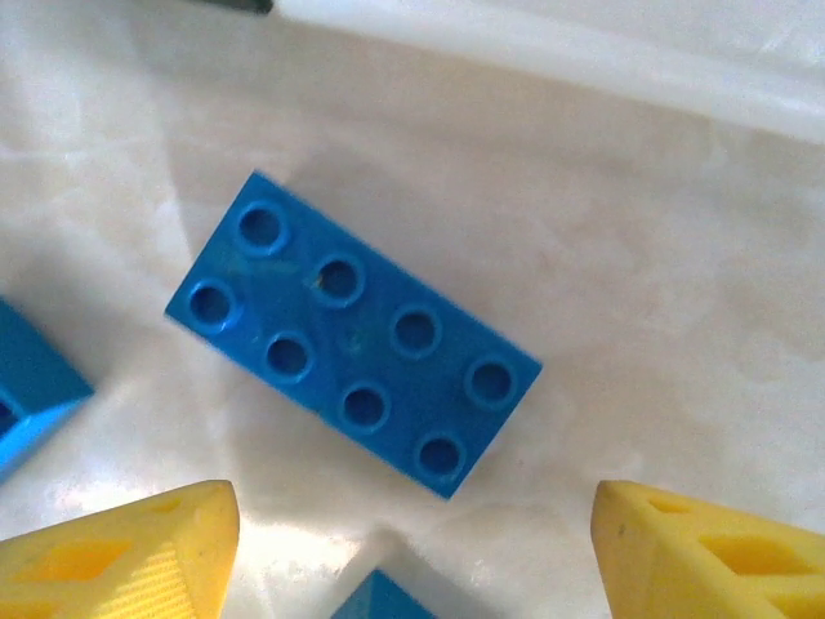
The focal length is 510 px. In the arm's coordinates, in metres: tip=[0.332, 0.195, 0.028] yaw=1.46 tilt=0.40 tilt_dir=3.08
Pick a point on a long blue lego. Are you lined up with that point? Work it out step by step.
Long blue lego: pixel (355, 351)
Spot straight below the gripper: (416, 505)
Offset right in the picture ≈ -0.011 m
Offset up in the picture ≈ 0.029 m
Picture right, in the arm's axes = (cos(yaw), sin(yaw)) = (cos(1.46), sin(1.46)) = (0.111, 0.994)
Picture up, in the arm's axes = (-sin(yaw), cos(yaw)) = (-0.994, 0.111)
Move = offset right × picture right + offset up × picture up = -0.011 × (0.111, 0.994) + 0.029 × (-0.994, 0.111) = (-0.030, -0.008) m
Goal = tip + move = (0.332, 0.195) + (-0.030, -0.008) = (0.302, 0.187) m
Length of the move = √((-0.030)² + (-0.008)²) = 0.031 m
Lined up (within 0.02 m)? 0.031 ≥ 0.02, so no
